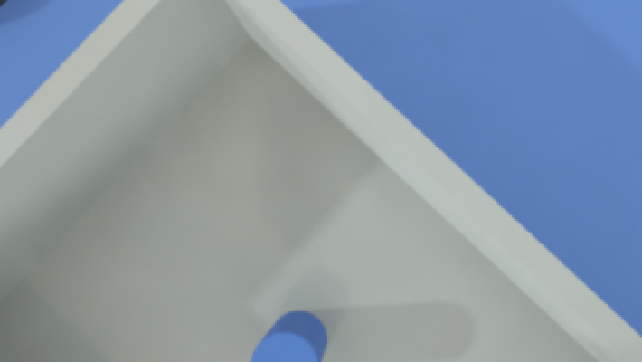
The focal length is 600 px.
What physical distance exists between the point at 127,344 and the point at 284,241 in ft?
0.242

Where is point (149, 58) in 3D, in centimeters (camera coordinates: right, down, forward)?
(-5.2, -3.7, 19.1)

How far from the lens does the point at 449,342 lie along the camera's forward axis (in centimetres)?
23.4

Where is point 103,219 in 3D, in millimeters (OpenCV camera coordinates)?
(-85, 15, 247)

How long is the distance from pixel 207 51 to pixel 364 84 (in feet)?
0.262

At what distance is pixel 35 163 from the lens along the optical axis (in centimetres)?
18.5

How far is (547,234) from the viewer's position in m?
0.236

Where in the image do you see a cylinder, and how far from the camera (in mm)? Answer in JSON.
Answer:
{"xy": [290, 357], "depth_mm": 198}

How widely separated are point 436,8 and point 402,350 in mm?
138

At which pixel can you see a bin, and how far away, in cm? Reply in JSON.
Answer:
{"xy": [185, 263], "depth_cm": 24.4}

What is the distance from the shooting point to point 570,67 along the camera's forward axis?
23.8cm

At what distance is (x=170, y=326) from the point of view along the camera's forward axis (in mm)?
243

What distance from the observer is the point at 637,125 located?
23.5 centimetres

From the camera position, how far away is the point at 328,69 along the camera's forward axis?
16.5 cm

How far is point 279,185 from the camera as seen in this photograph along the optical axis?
24.2 cm
